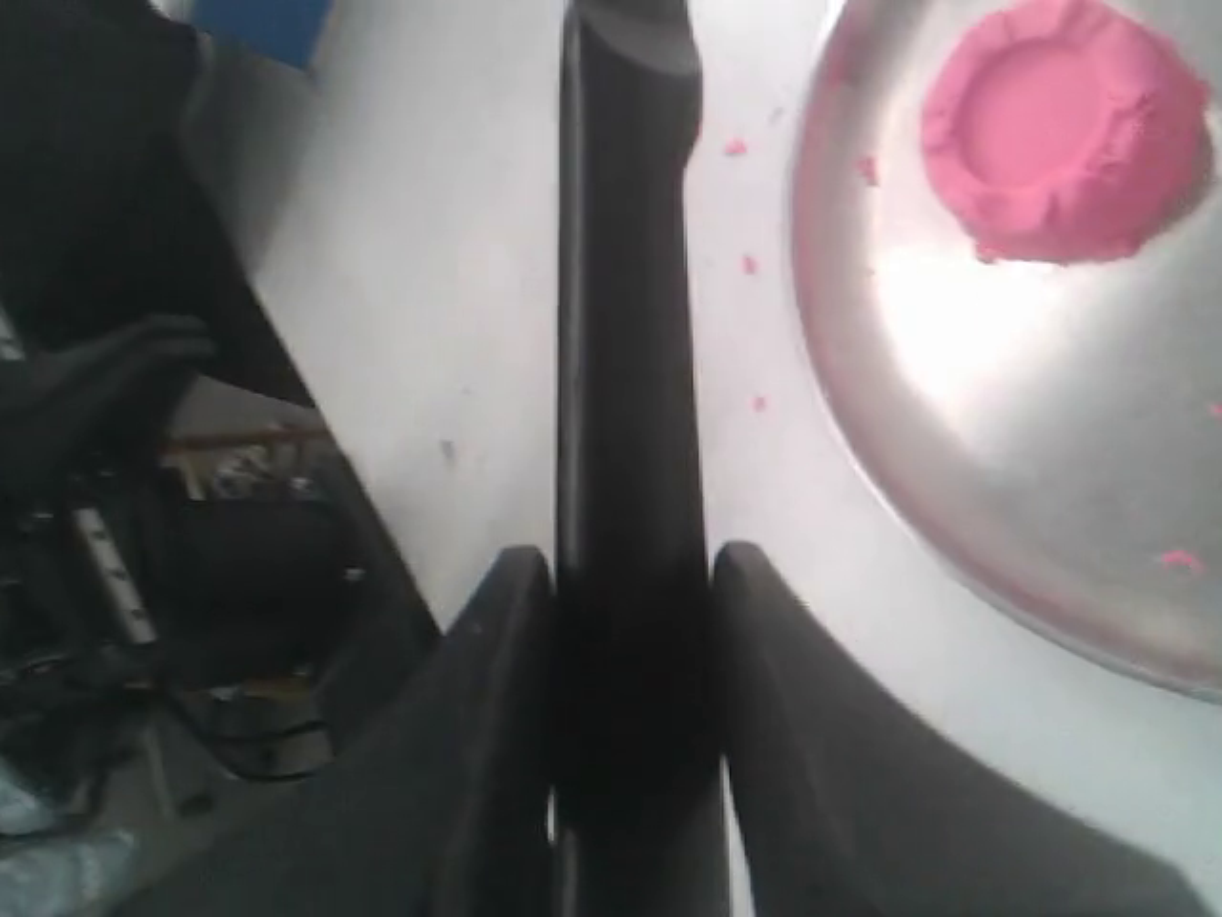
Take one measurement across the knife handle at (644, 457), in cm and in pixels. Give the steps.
Actual size ≈ 1.8 cm
Opposite edges: (558, 461), (697, 456)
Size in pixels = √((697 - 558)² + (461 - 456)²) = 139 px
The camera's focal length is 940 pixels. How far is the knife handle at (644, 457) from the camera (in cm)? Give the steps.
Depth = focal length · actual size / size in pixels = 940 · 1.8 / 139 = 12.2 cm
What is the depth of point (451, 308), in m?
0.513
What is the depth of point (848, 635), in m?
0.316
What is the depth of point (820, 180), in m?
0.338
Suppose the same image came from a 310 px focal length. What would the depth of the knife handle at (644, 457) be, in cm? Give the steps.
Depth = focal length · actual size / size in pixels = 310 · 1.8 / 139 = 4.0 cm
